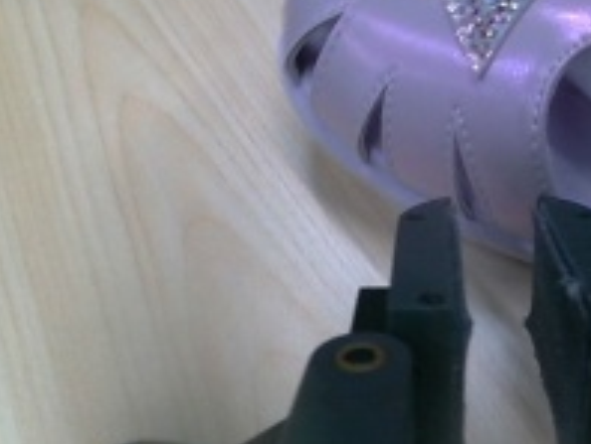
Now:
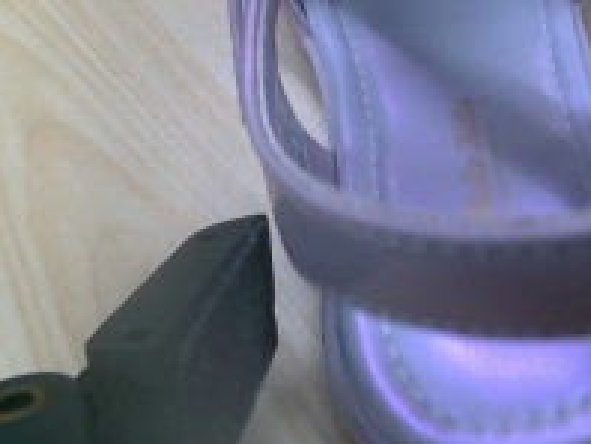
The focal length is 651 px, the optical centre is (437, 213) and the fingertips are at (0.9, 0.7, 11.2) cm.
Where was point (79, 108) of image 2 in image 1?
[234, 203]
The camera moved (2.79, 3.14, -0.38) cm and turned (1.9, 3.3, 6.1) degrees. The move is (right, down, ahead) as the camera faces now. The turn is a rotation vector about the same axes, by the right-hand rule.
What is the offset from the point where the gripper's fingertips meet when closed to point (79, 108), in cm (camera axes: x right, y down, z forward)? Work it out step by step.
Match in image 1: (234, 203)
Lens distortion: small
Without the rotation = (234, 203) rotated by (-1.9, -3.3, -6.1) degrees = (193, 249)
Disparity in y = 249 - 108 = 141 px
Pixels from centre = 249 - 213 = 36 px
Depth = (focal length * move down - pixels from centre * move ahead) / disparity = (651 * 3.14 - 36 * (-0.38)) / 141 = (2044.14 - (-13.68)) / 141 = 2057.82 / 141 = 14.6 cm
Right of the camera = (x - centre x) * depth / focal length = (79 - 437) * 14.6 / 651 = -8.0 cm
Down from the camera = (y - centre y) * depth / focal length = (108 - 213) * 14.6 / 651 = -2.4 cm
Offset = (right, down, depth) - fingertips = (-8.0, -2.4, 14.6) - (0.9, 0.7, 11.2) = (-8.9, -3.1, 3.4) cm
Would the fingertips close on that exact spot? no
